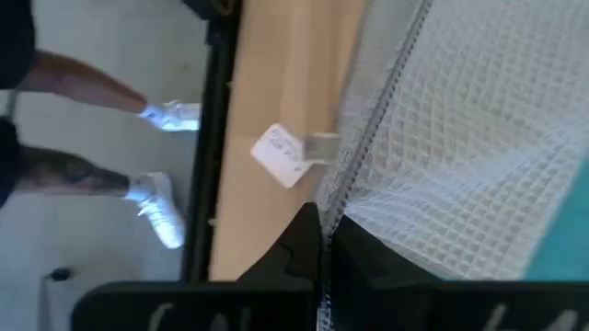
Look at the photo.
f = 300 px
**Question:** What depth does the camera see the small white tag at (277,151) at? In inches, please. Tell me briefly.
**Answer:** Looking through the camera, the small white tag at (277,151) is about 10.1 in away.

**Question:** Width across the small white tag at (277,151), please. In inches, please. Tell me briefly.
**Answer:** Side to side, the width of the small white tag at (277,151) is about 1.9 in.

